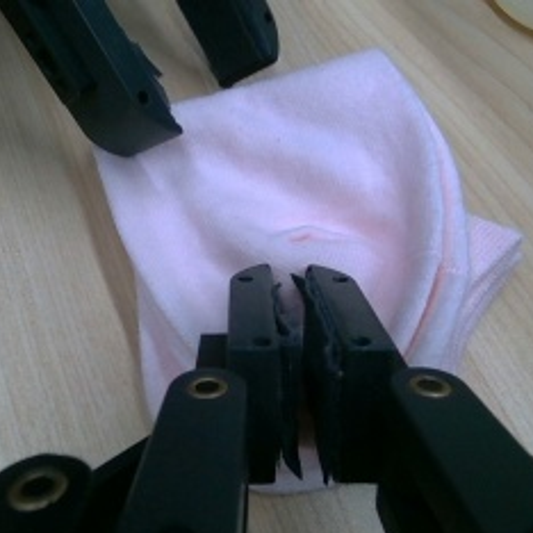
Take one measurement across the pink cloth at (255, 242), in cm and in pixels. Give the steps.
Real size ≈ 6.7 cm
Endpoints: (136, 267), (461, 200)
Apparent size = √((461 − 136)² + (267 − 200)²) = 332 px
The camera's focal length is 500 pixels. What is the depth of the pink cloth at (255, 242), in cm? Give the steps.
Distance from the camera = focal length × real size ÷ apparent size = 500 × 6.7 ÷ 332 = 10.1 cm
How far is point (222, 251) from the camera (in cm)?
10.2
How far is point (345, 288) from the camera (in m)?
0.081
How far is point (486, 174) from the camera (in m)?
0.152
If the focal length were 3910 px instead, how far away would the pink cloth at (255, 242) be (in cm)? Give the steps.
Distance from the camera = focal length × real size ÷ apparent size = 3910 × 6.7 ÷ 332 = 78.9 cm
